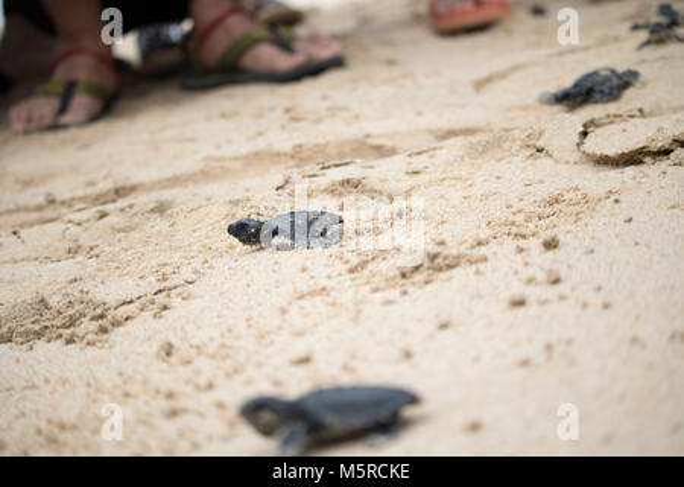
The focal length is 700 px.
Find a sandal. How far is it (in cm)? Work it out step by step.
Location: (234, 55)
Endpoints: (186, 61), (341, 57)
Size in the image = sqrt((341 - 186)^2 + (61 - 57)^2) = 155 px
Physical size ≈ 16.8 cm
Depth = focal length * physical size / size in the image = 700 * 16.8 / 155 = 75.9 cm
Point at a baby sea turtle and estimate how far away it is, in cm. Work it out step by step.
Location: (327, 414)
Endpoints: (251, 423), (417, 401)
Size in the image = sqrt((417 - 251)^2 + (423 - 401)^2) = 167 px
Physical size ≈ 7.1 cm
Depth = focal length * physical size / size in the image = 700 * 7.1 / 167 = 29.8 cm
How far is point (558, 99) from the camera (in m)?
0.534
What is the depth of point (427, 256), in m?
0.371
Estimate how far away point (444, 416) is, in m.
0.298
